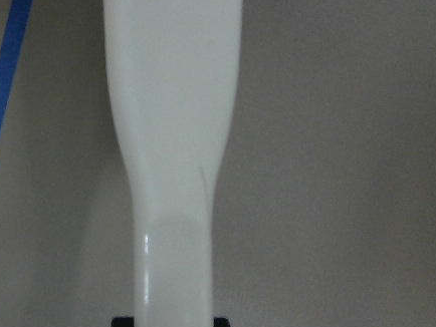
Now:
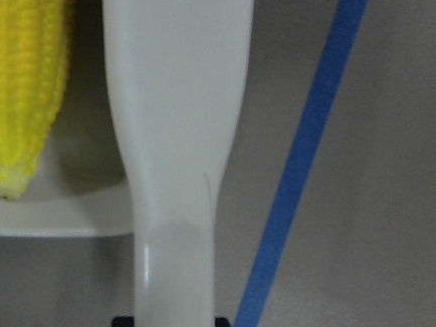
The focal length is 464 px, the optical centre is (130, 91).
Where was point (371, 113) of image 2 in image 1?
[31, 120]
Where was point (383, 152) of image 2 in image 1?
[43, 150]
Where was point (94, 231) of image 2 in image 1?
out of view
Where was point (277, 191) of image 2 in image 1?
out of view
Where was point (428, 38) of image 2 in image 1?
[67, 65]
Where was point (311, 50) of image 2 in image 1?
out of view
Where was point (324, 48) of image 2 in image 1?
out of view
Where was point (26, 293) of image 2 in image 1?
out of view
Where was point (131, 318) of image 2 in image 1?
on the gripper
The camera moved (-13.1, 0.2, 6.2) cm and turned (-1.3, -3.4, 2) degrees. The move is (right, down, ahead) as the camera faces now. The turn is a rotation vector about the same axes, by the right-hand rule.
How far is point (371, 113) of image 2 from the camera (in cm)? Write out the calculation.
In image 1: (31, 120)
Lens distortion: small
Corrected for the turn = (31, 120) rotated by (1.3, 3.4, -2) degrees = (60, 112)
Disparity in x = 60 - 371 = -311 px
Pixels from centre = 60 - 130 = -70 px
Depth = (focal length × move right - pixels from centre × move ahead) / disparity = (464 × (-13.1) - (-70) × 6.2) / (-311) = (-6078.4 - (-434)) / (-311) = -5644.4 / (-311) = 18.1 cm
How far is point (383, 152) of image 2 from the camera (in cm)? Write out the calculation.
In image 1: (43, 150)
Lens distortion: small
Corrected for the turn = (43, 150) rotated by (1.3, 3.4, -2) degrees = (73, 141)
Disparity in x = 73 - 383 = -310 px
Pixels from centre = 73 - 130 = -57 px
Depth = (focal length × move right - pixels from centre × move ahead) / disparity = (464 × (-13.1) - (-57) × 6.2) / (-310) = (-6078.4 - (-353.4)) / (-310) = -5725 / (-310) = 18.5 cm
